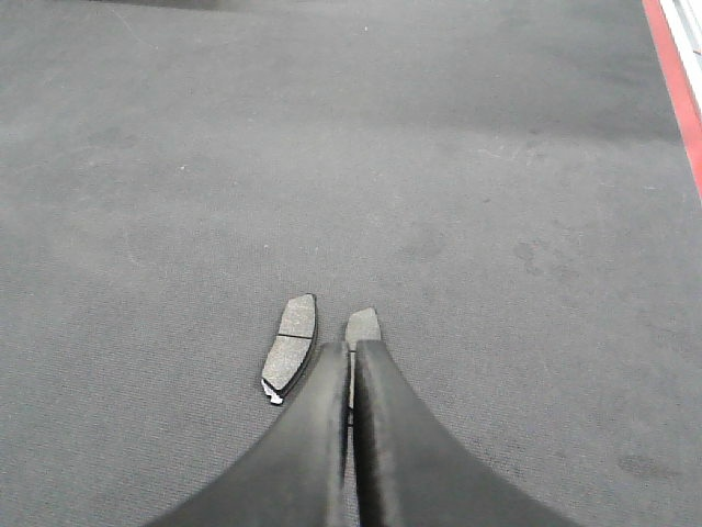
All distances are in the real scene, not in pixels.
The direct distance between the spot at (513, 97) and the spot at (129, 199) works out to 530 mm.
The camera sees the spot at (513, 97) at a depth of 771 mm.
The scene depth at the spot at (327, 143) is 710 mm.
The spot at (129, 199) and the spot at (104, 296) differ in depth, and the closer of them is the spot at (104, 296).
The spot at (252, 298) sits 541 mm from the camera.
